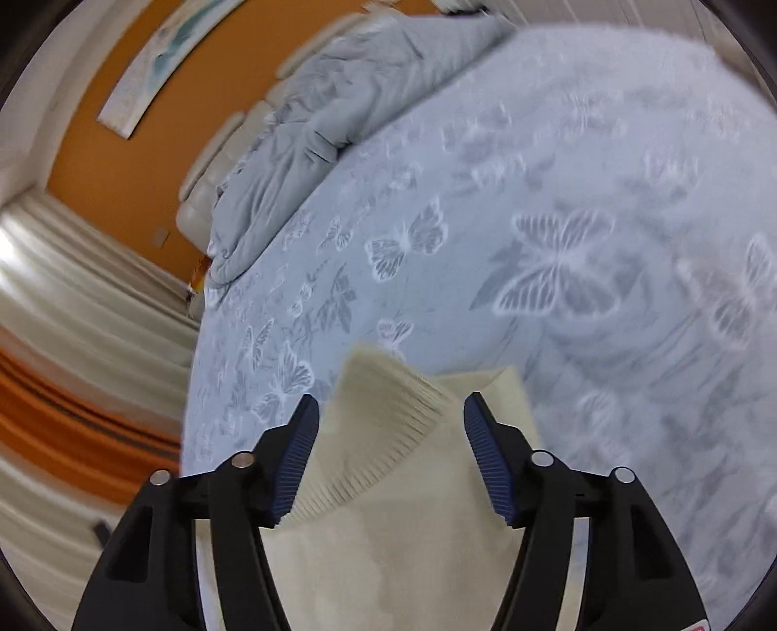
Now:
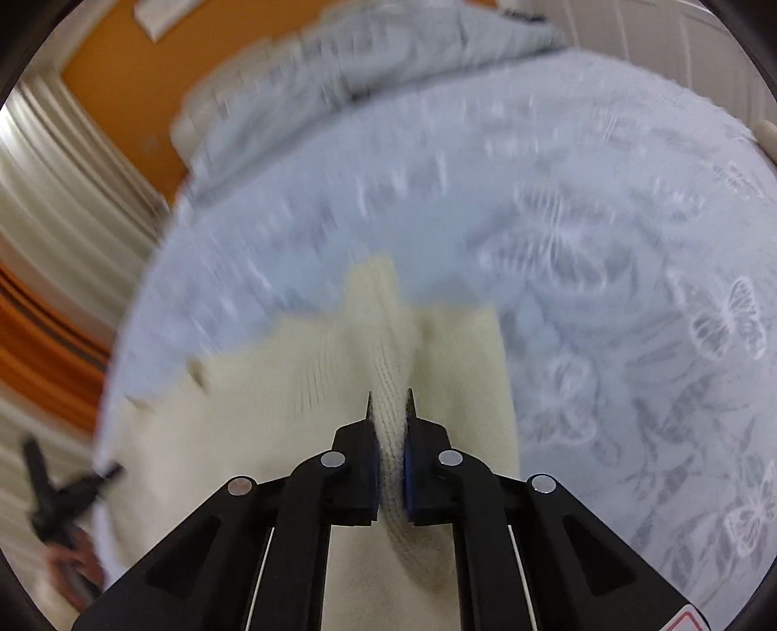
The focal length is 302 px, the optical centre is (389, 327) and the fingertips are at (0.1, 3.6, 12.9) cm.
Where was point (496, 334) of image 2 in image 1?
[520, 387]
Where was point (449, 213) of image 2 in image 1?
[457, 263]
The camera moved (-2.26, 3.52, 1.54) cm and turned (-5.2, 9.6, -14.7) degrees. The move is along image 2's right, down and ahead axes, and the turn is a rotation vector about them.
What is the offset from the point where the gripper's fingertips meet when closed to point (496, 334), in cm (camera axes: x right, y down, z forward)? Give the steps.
Match in image 1: (520, 387)
Lens distortion: too large to triangulate
Estimated depth ≈ 17.6 cm
Right of the camera ≈ 6.5 cm
Down from the camera ≈ 0.4 cm
From the fingertips = (right, down, depth) - fingertips = (6.5, 0.4, 17.6) - (0.1, 3.6, 12.9) = (6.4, -3.2, 4.7) cm
If I closed now, would that point be between the fingertips? no
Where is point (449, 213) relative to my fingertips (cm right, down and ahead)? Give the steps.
Match in image 1: (457, 263)
Lens distortion: too large to triangulate
Estimated depth ≈ 27.2 cm
Right of the camera ≈ 5.8 cm
Down from the camera ≈ -11.0 cm
From the fingertips = (right, down, depth) - fingertips = (5.8, -11.0, 27.2) - (0.1, 3.6, 12.9) = (5.7, -14.6, 14.3) cm
If I closed now, would that point be between the fingertips? no
